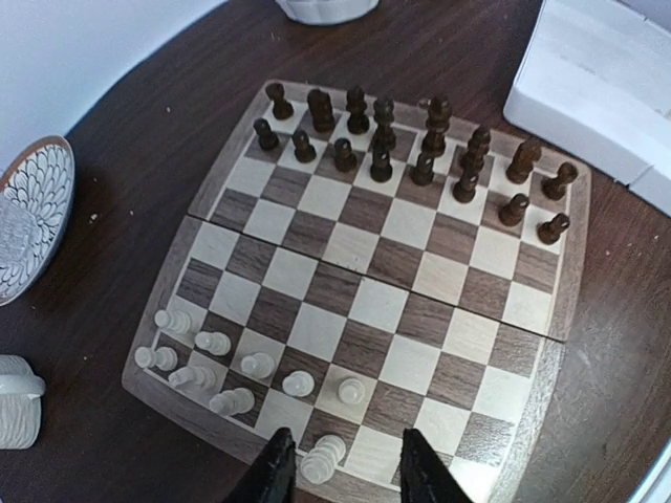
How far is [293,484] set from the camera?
3.54 inches

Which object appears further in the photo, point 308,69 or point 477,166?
point 308,69

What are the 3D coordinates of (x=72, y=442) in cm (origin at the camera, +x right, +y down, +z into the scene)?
(-25.7, 17.0, 23.4)

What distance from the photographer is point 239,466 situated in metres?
0.22

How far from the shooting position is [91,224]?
11.68 inches

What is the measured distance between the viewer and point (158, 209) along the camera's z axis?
289 mm

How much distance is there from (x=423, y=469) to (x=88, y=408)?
315 mm

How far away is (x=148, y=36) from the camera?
0.37 m

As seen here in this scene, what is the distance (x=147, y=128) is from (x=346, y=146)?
0.25m

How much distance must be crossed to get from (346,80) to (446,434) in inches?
12.05

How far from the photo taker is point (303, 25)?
34.2cm

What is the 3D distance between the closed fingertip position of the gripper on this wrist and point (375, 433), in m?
0.12

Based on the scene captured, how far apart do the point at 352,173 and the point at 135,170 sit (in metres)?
0.23

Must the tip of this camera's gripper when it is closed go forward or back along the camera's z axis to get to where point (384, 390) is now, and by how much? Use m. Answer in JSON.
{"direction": "forward", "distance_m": 0.109}

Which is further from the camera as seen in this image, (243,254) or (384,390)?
(243,254)

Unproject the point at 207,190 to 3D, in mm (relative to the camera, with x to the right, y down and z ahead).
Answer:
(-108, -56, 257)

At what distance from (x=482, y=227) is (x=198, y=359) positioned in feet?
0.69

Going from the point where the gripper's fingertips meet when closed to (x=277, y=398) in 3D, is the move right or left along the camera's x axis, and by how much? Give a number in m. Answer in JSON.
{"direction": "left", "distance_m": 0.044}

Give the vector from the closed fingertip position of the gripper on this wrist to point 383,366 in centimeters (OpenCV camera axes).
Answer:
(2.2, 1.0, 11.3)

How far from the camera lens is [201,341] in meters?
0.20

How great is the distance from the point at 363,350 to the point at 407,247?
2.80 inches

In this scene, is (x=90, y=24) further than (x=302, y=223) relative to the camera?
Yes

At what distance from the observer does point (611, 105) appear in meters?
0.23

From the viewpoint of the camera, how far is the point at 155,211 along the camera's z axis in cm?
28.9

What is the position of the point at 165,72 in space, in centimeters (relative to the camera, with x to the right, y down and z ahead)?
(-22.0, -23.1, 35.0)
